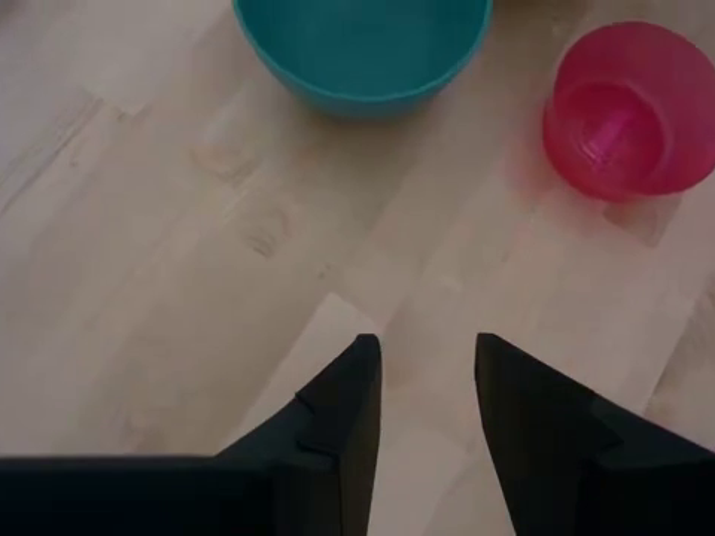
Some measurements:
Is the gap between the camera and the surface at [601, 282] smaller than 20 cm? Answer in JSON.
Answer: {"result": false}
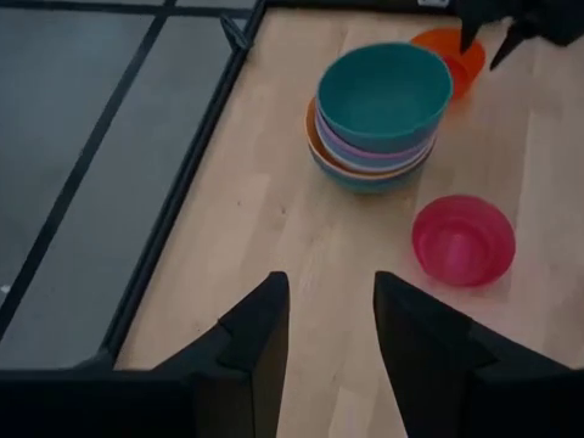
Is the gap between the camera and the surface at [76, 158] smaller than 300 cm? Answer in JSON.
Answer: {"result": true}
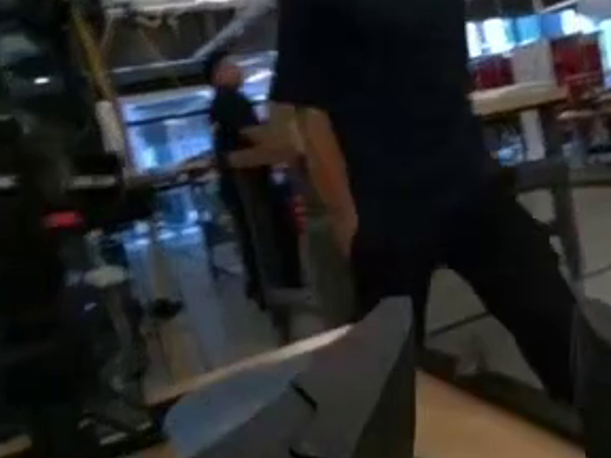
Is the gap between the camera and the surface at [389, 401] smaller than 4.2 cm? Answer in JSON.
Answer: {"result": false}
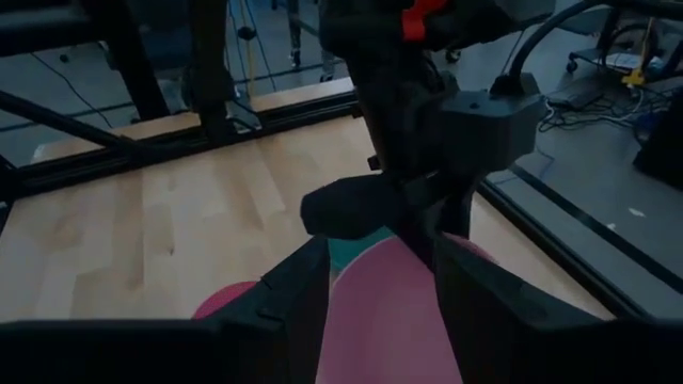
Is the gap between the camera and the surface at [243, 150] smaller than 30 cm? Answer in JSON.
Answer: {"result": false}
